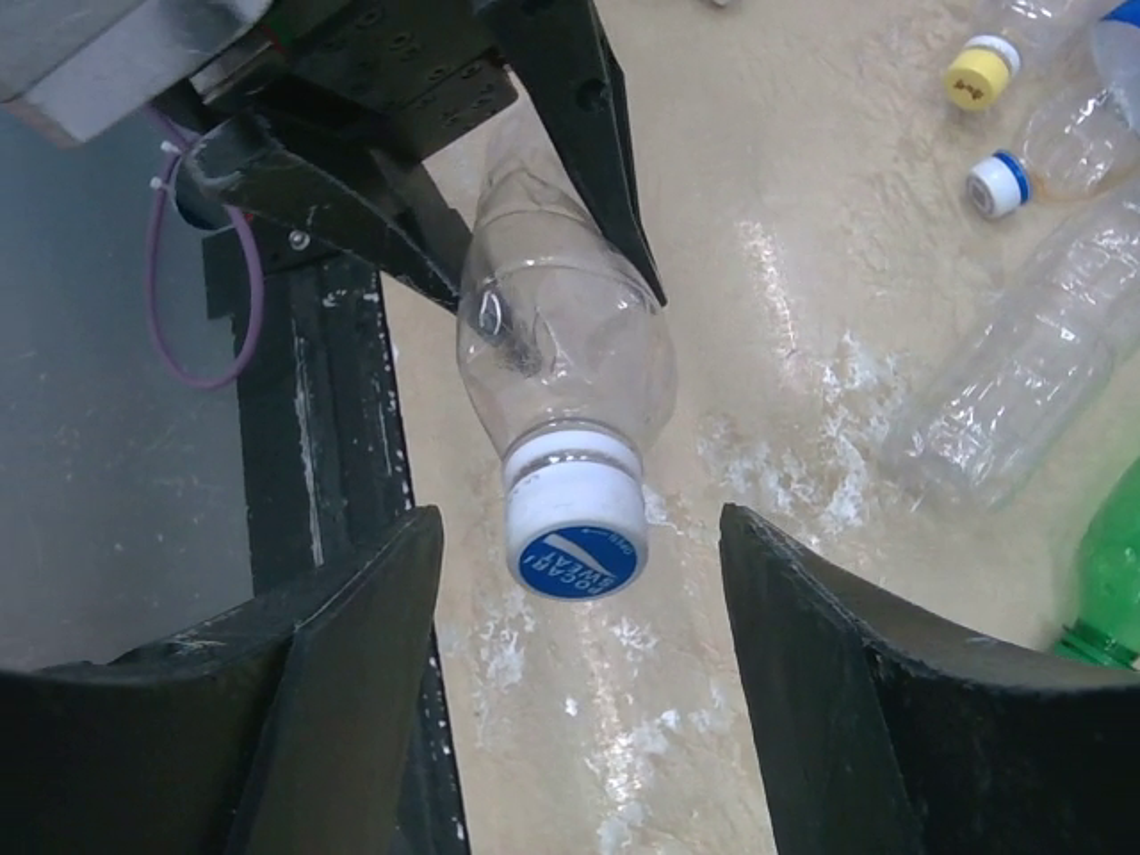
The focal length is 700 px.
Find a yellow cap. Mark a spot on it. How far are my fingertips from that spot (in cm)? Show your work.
Where the fingertips would meet: pixel (577, 522), depth ≈ 14.9 cm
Yellow cap: pixel (980, 75), depth ≈ 35.3 cm
Ahead = object depth − fingertip depth = 35.3 − 14.9 = 20.4 cm
Right of the fingertips ≈ 20.4 cm
Down from the fingertips ≈ -20.3 cm
Straight-line distance = √(ahead² + right² + down²) = √(20.4² + 20.4² + (-20.3)²) = 35.3 cm
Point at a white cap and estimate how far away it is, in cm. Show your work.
Location: (576, 512)
Opposite edges: (573, 429), (579, 599)
Apparent size = √((579 − 573)² + (599 − 429)²) = 170 px
Physical size ≈ 3.6 cm
Distance from the camera = focal length × physical size ÷ apparent size = 700 × 3.6 ÷ 170 = 14.8 cm
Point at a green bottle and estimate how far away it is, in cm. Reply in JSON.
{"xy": [1101, 636], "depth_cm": 30.6}
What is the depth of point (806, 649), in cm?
8.9
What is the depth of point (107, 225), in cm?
52.4
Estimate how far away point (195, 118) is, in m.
0.16
